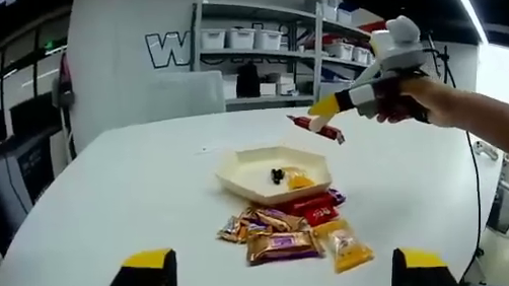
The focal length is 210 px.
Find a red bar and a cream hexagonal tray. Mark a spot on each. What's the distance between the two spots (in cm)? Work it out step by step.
Red bar: at (328, 132), depth ≈ 31.0 cm
Cream hexagonal tray: at (240, 171), depth ≈ 43.8 cm
Offset across the image ≈ 16.8 cm
Depth offset = 43.8 - 31.0 = 12.8 cm
Distance = √(offset across the image² + depth offset²) = √(16.8² + 12.8²) = 21.1 cm
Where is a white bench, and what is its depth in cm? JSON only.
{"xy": [105, 218], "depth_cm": 25.6}
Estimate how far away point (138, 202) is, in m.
0.315
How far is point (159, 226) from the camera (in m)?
0.264
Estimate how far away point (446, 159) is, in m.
0.541
